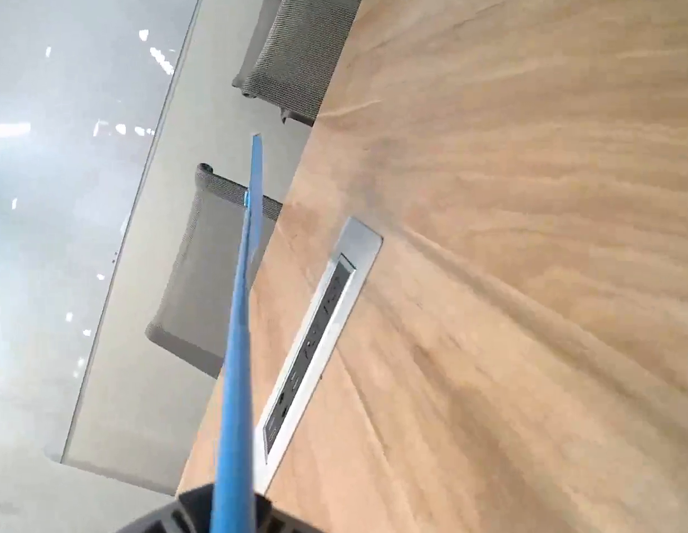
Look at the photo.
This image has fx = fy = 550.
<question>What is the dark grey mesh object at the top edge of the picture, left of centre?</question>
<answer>It is part of a chair.</answer>
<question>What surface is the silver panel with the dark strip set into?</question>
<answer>A light wooden tabletop.</answer>
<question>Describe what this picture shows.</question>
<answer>A long, thin blue object extends up from the bottom edge in front of a wooden table with a silver power panel set into it, with grey chairs alongside.</answer>
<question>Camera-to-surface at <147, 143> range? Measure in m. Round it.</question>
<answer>Approx. 2.6 metres</answer>
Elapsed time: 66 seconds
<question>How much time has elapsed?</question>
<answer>66 seconds have elapsed.</answer>
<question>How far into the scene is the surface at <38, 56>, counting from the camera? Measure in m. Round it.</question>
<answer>Approx. 2.4 metres</answer>
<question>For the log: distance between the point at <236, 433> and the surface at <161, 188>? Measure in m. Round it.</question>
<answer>Approx. 2.7 metres</answer>
